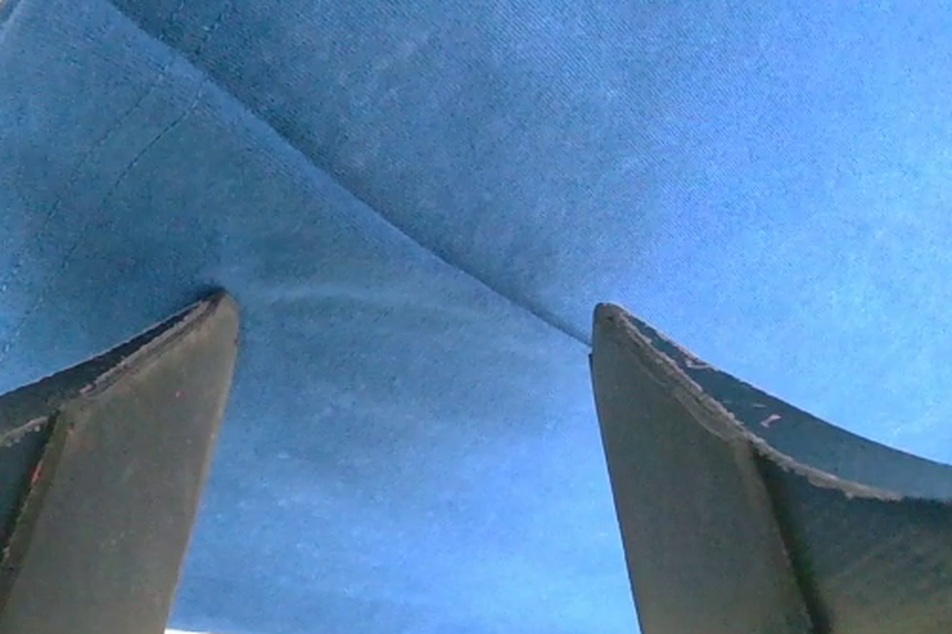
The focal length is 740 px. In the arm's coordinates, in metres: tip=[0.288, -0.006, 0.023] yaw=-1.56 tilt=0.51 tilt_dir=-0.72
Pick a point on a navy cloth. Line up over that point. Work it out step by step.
Navy cloth: pixel (434, 63)
Going straight down, the gripper lands at: (393, 287)
Error right in the image ≈ 0.010 m
Error up in the image ≈ 0.048 m
Image right, in the arm's axes = (cos(yaw), sin(yaw)) = (cos(-1.56), sin(-1.56)) = (0.011, -1.000)
Image up, in the arm's axes = (-sin(yaw), cos(yaw)) = (1.000, 0.011)
Move = error right * image right + error up * image up = 0.010 * (0.011, -1.000) + 0.048 * (1.000, 0.011) = (0.048, -0.009) m
New position = tip + move = (0.288, -0.006) + (0.048, -0.009) = (0.336, -0.015) m
Length of the move = sqrt(0.048^2 + (-0.009)^2) = 0.049 m
Lined up before the move (within 0.02 m)? 0.049 >= 0.02, so no
